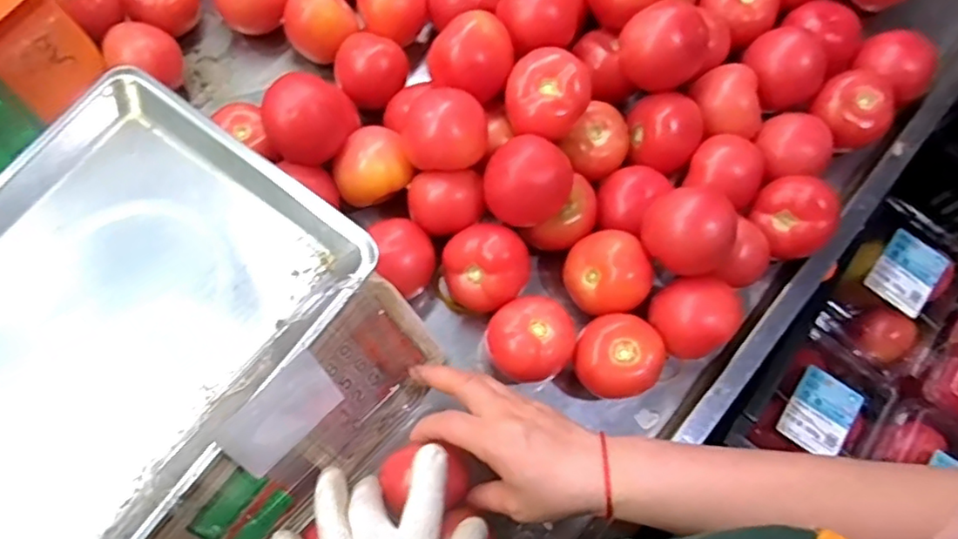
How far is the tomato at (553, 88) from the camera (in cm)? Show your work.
Opposite edges: (549, 47), (549, 140)
True size ≈ 7.4 cm
Size in the image = 140 - 47 = 93 px
Focal length ≈ 610 px
Distance = focal length · true size / size in the image = 610 · 7.4 / 93 = 48.5 cm
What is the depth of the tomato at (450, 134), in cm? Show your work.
Opposite edges: (401, 133), (488, 133)
True size ≈ 6.8 cm
Size in the image = 488 - 401 = 87 px
Distance = focal length · true size / size in the image = 610 · 6.8 / 87 = 47.7 cm
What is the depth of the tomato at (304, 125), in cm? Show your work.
Opposite edges: (261, 118), (359, 118)
True size ≈ 7.7 cm
Size in the image = 359 - 261 = 98 px
Distance = focal length · true size / size in the image = 610 · 7.7 / 98 = 47.9 cm
